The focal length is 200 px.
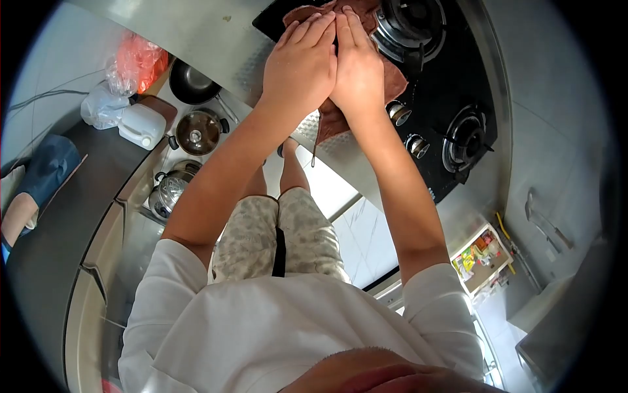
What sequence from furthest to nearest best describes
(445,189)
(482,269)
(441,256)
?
1. (482,269)
2. (445,189)
3. (441,256)

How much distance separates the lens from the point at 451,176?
51.6cm

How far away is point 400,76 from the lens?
1.004ft

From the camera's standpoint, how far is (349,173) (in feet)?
1.461

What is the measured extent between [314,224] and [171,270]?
49.5 cm

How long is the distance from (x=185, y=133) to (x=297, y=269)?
35.59 inches

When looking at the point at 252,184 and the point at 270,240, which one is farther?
the point at 252,184

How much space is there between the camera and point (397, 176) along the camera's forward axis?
0.883 ft

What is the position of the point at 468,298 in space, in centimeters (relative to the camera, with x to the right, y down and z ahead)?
(24.9, 16.3, 20.2)

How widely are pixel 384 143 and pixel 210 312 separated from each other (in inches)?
12.33

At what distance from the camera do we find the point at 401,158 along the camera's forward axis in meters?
0.267

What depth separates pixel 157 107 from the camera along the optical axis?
806mm

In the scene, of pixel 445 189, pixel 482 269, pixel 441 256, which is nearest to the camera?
pixel 441 256

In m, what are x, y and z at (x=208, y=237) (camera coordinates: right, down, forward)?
(-0.150, 0.068, 0.278)

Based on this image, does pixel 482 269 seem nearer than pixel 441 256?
No

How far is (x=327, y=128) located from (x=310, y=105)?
128 mm

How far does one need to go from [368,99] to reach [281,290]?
275 millimetres

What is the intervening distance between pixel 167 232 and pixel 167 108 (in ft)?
3.177

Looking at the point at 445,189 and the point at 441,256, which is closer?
the point at 441,256

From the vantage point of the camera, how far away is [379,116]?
0.254 meters

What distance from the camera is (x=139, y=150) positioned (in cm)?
65.3

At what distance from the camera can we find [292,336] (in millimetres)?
153

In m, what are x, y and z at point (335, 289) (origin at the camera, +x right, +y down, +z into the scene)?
(0.039, 0.132, 0.252)
